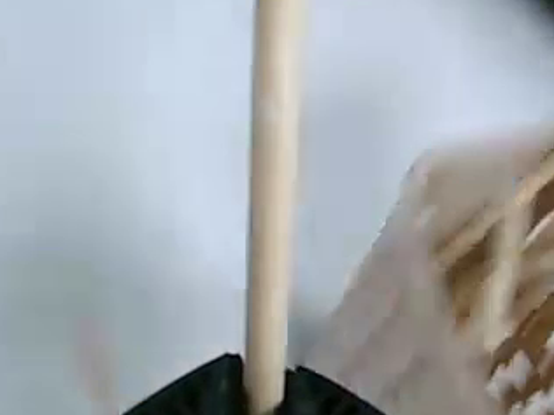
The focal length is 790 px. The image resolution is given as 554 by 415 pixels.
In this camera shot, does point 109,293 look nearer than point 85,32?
Yes

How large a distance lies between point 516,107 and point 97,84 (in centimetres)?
22.7

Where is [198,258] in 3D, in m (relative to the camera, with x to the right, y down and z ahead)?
(-0.036, 0.023, 0.362)

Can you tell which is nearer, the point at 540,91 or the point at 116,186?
the point at 116,186

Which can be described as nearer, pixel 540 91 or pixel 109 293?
pixel 109 293

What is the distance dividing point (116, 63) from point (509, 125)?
21.2cm

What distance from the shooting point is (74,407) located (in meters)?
0.318

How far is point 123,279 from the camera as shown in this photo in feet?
1.149

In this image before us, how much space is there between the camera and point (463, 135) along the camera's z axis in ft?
1.416

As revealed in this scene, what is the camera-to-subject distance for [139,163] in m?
0.381

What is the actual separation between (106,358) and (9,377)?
0.039 metres

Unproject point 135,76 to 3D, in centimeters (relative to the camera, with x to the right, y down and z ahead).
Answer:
(-7.0, -6.5, 40.5)

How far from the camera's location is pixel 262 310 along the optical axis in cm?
13.0

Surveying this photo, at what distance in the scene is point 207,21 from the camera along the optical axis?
431 millimetres

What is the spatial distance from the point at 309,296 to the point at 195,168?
0.083 meters

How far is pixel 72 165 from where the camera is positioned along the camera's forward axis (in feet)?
1.223

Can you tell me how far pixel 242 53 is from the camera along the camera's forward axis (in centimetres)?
42.6
